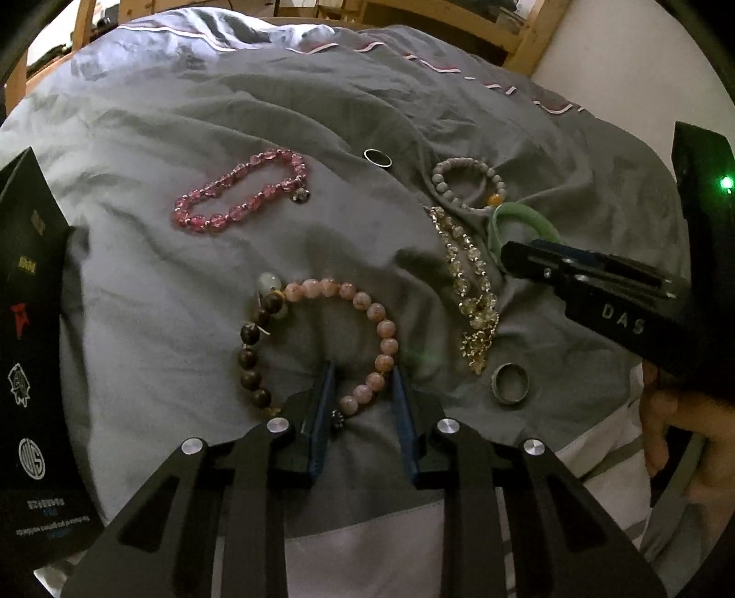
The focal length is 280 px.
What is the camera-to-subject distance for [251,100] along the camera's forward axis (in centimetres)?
15.2

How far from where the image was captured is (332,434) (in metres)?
0.094

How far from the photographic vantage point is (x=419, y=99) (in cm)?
21.6

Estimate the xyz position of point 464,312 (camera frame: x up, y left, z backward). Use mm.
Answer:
(-3, -47, -128)

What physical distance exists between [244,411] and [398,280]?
0.082 metres

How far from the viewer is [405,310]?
12.2 cm

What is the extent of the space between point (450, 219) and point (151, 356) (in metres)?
0.172

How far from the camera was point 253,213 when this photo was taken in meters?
0.130

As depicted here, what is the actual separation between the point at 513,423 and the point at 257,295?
0.408 feet

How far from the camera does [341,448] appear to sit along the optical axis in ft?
0.300

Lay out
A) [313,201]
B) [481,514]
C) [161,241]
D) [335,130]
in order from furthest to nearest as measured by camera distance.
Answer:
[335,130]
[313,201]
[161,241]
[481,514]

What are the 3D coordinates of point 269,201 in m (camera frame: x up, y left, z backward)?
(0.054, 0.050, -0.135)

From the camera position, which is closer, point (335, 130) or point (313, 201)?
point (313, 201)

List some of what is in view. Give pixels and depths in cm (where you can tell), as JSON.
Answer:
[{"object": "black box", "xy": [27, 322]}, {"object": "magenta bead bracelet", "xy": [239, 193]}, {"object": "duvet", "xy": [183, 115], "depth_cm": 13.7}, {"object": "pink-and-brown bead bracelet", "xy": [383, 331]}]

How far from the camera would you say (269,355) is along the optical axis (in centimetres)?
10.2

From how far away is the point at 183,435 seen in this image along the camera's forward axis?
0.246 feet

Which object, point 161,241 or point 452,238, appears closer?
point 161,241

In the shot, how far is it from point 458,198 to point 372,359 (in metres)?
0.133
